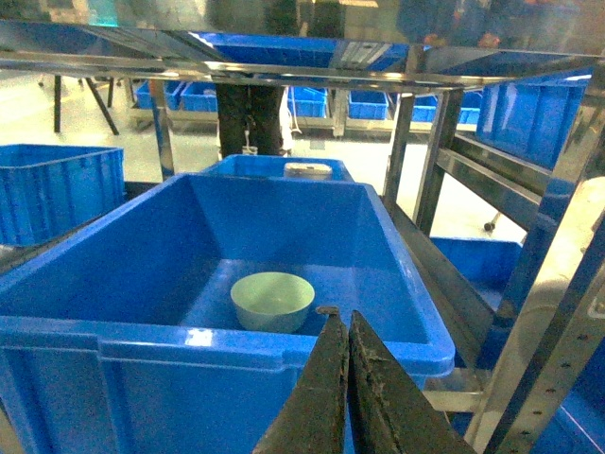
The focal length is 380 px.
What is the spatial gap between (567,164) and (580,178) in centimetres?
2.0

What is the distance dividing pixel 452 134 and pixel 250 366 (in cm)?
90.7

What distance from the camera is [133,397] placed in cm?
27.7

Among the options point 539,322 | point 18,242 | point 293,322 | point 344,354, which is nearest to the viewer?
point 344,354

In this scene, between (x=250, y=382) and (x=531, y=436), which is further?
(x=531, y=436)

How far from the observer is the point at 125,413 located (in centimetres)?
28.3

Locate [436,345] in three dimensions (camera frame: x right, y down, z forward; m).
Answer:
(0.088, 0.077, 0.264)

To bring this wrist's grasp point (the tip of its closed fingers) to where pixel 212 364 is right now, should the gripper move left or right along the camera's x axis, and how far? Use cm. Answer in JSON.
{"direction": "left", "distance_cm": 7.1}

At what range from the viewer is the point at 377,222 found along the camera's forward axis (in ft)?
1.706

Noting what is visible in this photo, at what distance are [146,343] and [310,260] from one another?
0.511 meters

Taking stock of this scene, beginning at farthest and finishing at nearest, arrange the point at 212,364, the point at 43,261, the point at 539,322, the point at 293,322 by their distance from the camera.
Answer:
the point at 293,322
the point at 539,322
the point at 43,261
the point at 212,364

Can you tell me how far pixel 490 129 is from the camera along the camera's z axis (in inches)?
39.65

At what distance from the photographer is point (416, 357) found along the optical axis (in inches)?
9.78

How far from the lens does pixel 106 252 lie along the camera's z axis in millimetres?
429

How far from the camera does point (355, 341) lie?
84 millimetres

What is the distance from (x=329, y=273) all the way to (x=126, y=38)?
0.488 m

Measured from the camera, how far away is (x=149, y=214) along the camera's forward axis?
0.545 metres

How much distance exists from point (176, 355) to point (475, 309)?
0.481 m

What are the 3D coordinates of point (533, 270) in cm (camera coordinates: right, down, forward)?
(23.2, 3.6, 39.1)

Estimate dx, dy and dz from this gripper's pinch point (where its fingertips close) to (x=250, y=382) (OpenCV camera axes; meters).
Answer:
(-0.050, 0.081, 0.167)

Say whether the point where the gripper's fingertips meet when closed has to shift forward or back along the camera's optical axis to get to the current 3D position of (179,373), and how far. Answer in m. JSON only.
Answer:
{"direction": "forward", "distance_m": 0.166}

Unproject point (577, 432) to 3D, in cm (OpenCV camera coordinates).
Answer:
(42.8, 31.5, 60.6)

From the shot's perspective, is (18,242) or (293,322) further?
(18,242)

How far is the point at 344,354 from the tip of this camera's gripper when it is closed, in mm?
20

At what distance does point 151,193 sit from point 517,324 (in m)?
0.517

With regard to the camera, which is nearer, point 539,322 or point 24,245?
point 539,322

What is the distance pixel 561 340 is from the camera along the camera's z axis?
47.4 centimetres
